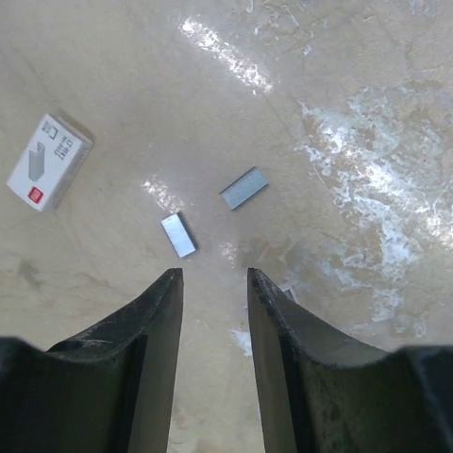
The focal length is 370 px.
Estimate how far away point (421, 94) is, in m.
0.192
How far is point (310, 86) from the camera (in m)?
0.203
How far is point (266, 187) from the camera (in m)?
0.216
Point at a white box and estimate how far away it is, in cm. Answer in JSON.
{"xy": [53, 156], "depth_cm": 22.5}
